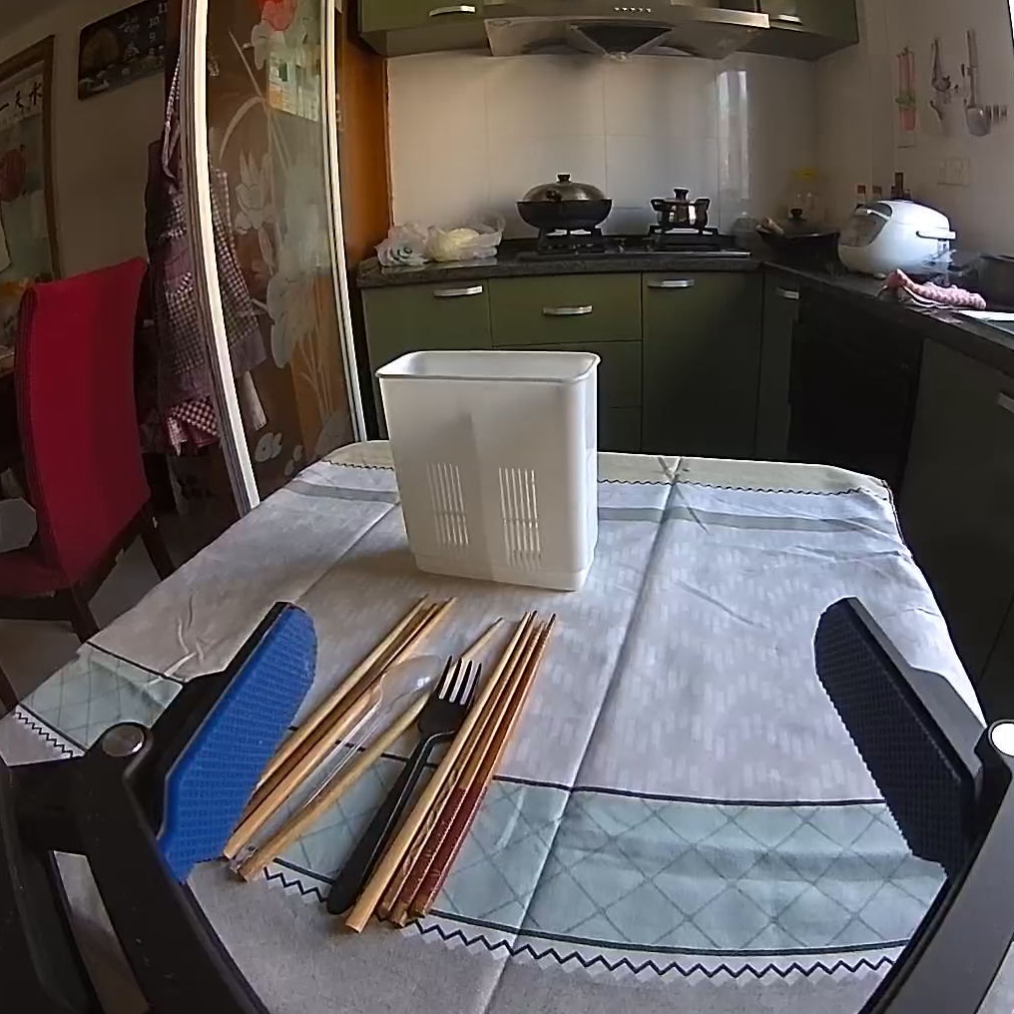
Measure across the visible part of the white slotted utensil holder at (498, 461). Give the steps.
Actual size: about 16.7 cm
Edge pixels: (486, 581), (488, 350)
Size in pixels = sqrt((488 - 486)^2 + (581 - 350)^2) = 231 px
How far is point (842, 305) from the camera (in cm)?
131.6
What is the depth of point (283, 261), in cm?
127.8
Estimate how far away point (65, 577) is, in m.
0.878
